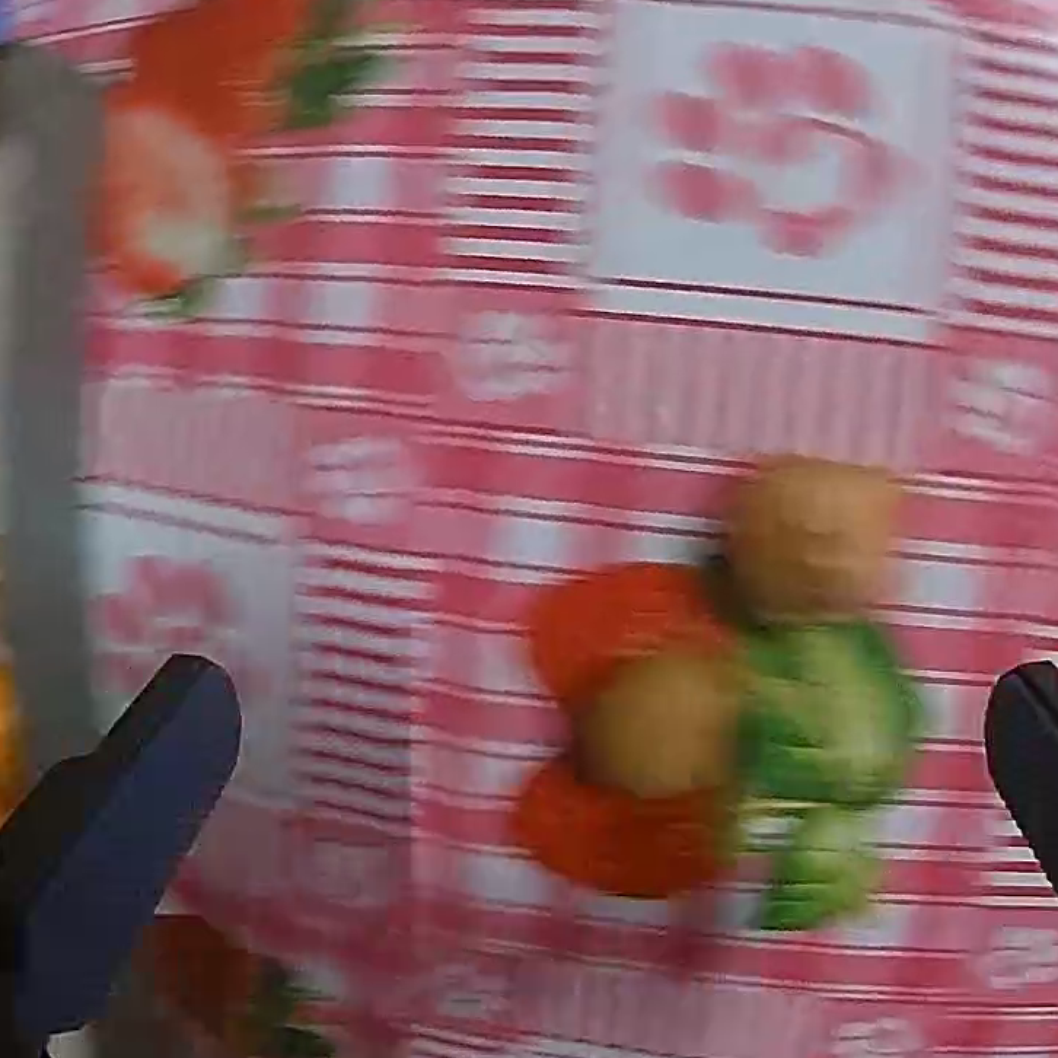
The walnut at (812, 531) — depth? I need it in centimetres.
14.7 centimetres
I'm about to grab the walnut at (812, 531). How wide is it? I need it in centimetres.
2.9 centimetres
